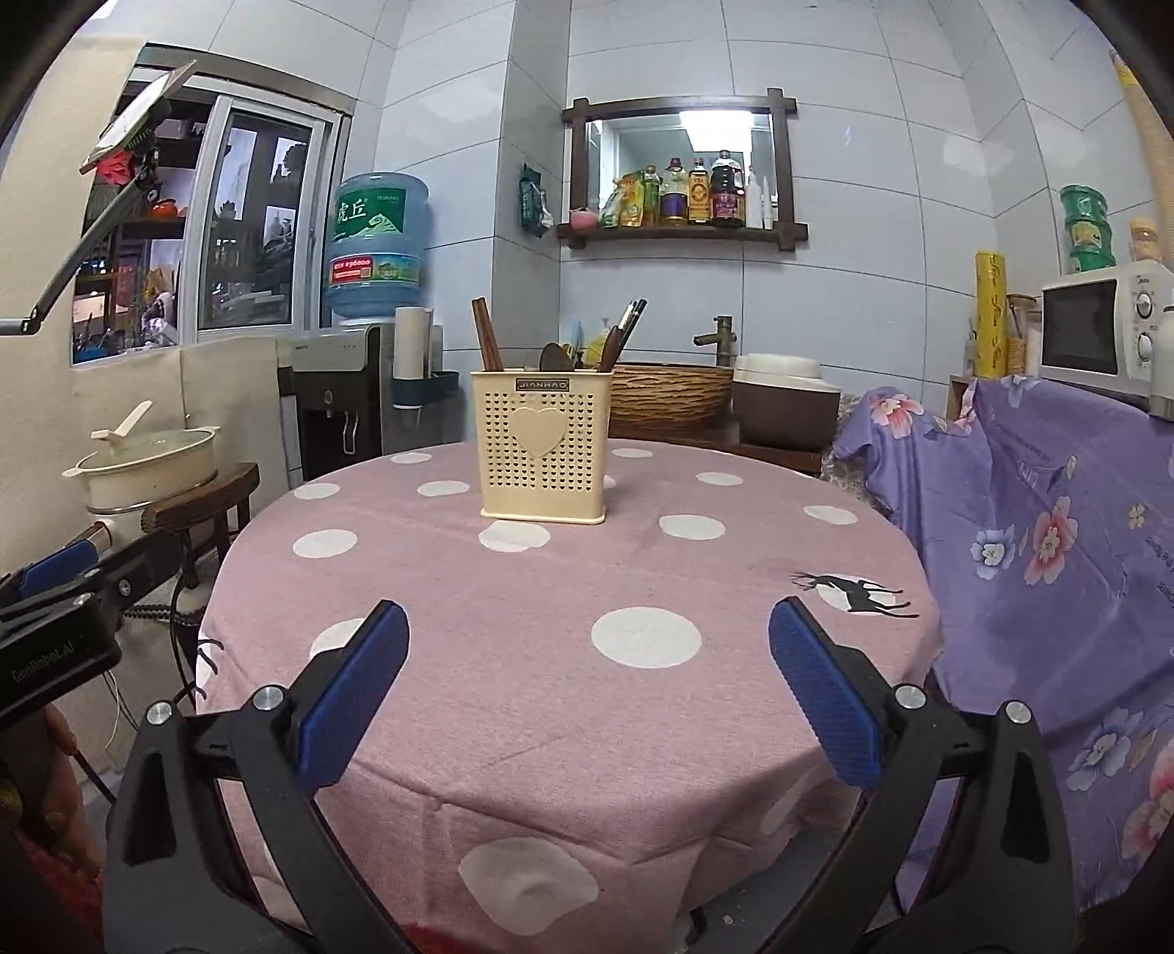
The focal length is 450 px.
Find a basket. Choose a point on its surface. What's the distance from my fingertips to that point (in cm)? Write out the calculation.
Where the fingertips would meet: pixel (592, 598), depth ≈ 12.9 cm
Basket: pixel (540, 422), depth ≈ 43.7 cm
Ahead = object depth − fingertip depth = 43.7 − 12.9 = 30.8 cm
Right of the fingertips ≈ -4.8 cm
Down from the fingertips ≈ -8.7 cm
Total distance = √(ahead² + right² + down²) = √(30.8² + (-4.8)² + (-8.7)²) = 32.4 cm
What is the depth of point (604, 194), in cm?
127.3
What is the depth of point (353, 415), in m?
0.985
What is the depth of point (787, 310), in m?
1.171
